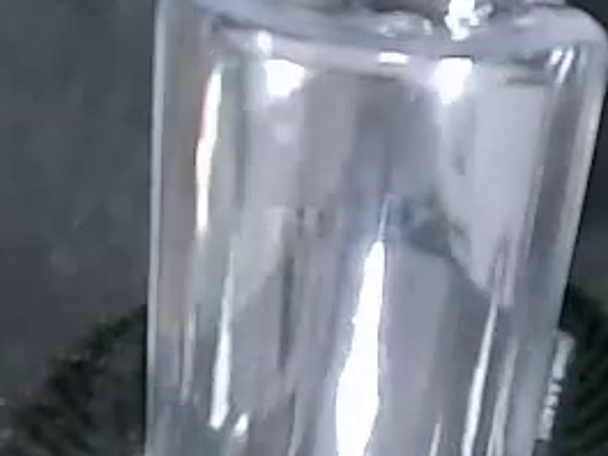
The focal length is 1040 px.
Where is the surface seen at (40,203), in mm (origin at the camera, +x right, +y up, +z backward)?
(-39, 4, -158)

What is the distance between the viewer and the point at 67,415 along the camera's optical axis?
0.108m

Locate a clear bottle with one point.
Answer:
(362,339)

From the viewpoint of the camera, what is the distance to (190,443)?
0.120 metres

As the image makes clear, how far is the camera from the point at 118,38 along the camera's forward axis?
0.145m

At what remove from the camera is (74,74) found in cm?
14.8

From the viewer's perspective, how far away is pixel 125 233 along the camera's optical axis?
15.6 cm

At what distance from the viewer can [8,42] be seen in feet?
0.489

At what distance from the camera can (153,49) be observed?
0.144 metres

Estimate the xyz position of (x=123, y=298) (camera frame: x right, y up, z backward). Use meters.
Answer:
(-0.027, -0.011, -0.161)

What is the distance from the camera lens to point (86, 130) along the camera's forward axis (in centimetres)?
15.1
